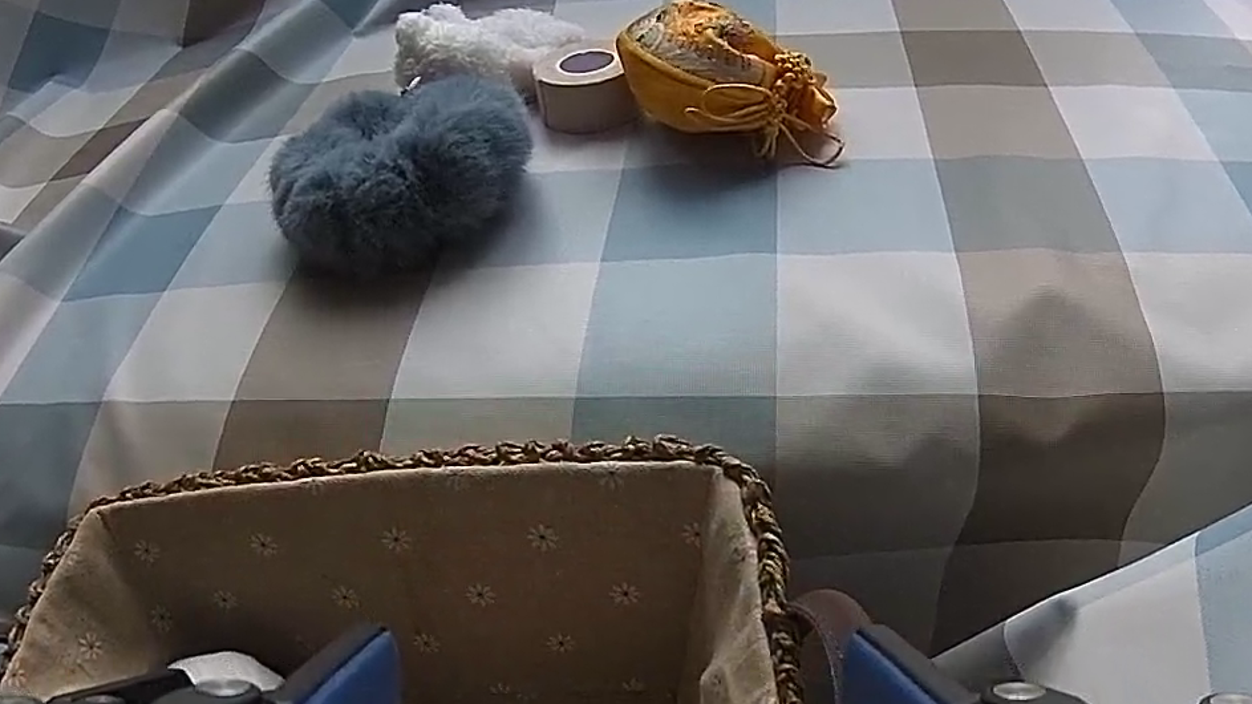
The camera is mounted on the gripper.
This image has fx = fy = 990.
Which would a vertical shutter slit moving right-to-left across the frame expose first, the white plush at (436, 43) or the embroidered orange drawstring pouch? the embroidered orange drawstring pouch
If a laser dot intended for the white plush fell on the embroidered orange drawstring pouch, would the dot be off to the right or left of where it should be? right
